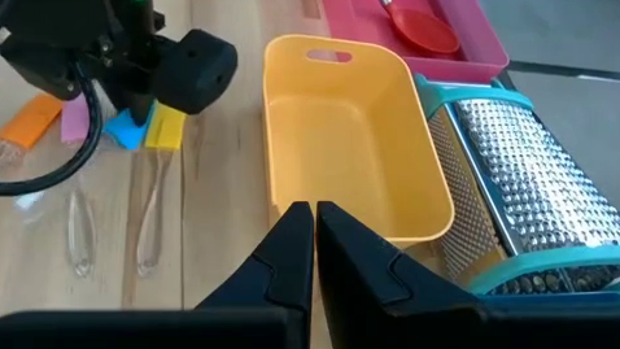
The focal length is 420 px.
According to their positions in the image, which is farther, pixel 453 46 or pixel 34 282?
pixel 453 46

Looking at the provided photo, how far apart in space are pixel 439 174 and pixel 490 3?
242.0 cm

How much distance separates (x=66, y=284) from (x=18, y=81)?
0.673ft

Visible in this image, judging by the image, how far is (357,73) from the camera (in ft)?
1.442

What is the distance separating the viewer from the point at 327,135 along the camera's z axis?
1.453 feet

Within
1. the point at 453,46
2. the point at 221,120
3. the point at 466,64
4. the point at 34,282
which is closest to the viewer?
the point at 34,282

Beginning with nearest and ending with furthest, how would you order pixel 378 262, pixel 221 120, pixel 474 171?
pixel 378 262, pixel 474 171, pixel 221 120

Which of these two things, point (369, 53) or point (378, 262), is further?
point (369, 53)

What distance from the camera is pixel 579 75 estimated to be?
2227 mm

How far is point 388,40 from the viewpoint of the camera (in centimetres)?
55.3

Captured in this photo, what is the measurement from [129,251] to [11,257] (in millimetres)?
84

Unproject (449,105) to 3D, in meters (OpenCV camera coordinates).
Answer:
(0.132, -0.066, 0.409)

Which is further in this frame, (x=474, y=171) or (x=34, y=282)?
(x=474, y=171)

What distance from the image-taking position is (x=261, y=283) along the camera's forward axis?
0.066m

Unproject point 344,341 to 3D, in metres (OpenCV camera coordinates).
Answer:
(0.006, 0.032, 0.083)

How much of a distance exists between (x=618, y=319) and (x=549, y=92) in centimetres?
237.3

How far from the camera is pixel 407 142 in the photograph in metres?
0.400

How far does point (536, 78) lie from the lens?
6.963 ft

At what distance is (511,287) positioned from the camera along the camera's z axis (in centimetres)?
39.8

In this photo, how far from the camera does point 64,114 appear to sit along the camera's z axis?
366mm

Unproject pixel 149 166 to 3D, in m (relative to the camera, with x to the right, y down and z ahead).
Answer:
(-0.144, -0.007, 0.372)

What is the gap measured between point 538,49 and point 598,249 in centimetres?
230.8

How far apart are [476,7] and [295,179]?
340 mm
